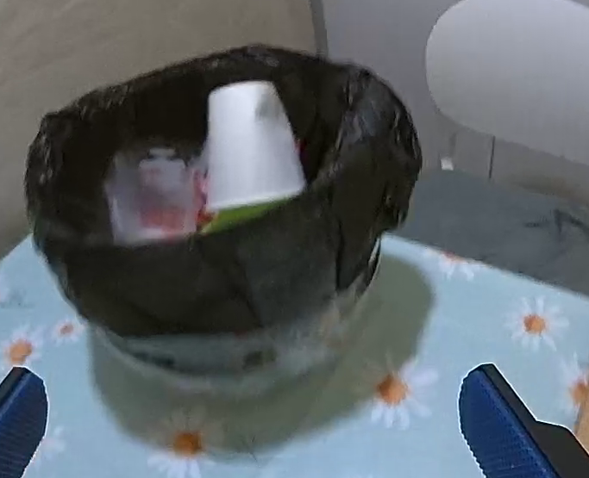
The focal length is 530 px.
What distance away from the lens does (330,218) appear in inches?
10.78

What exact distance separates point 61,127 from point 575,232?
2.627 feet

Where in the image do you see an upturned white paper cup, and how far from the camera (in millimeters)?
(250, 145), 386 millimeters

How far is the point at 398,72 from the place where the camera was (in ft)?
4.57

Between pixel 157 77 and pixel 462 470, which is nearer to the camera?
pixel 462 470

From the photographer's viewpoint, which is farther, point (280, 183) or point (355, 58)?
point (355, 58)

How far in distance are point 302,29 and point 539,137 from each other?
652 mm

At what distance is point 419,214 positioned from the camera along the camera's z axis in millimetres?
937

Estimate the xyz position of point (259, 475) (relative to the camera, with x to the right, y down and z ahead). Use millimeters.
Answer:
(-22, 165, 344)

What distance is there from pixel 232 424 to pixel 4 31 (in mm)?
487

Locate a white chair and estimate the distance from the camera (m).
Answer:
[537, 76], 0.799 m

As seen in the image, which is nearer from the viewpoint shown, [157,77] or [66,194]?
[66,194]

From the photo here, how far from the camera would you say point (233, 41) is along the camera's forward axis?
0.85 meters

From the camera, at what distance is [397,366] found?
15.61 inches

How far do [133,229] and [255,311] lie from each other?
185 mm

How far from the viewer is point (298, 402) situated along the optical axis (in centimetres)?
38.5

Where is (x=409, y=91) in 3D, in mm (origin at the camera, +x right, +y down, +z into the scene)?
(323, -406, 1415)

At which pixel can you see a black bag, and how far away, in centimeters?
[222, 282], 27.0 centimeters

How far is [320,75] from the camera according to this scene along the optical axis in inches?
15.17

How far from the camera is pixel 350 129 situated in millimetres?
287
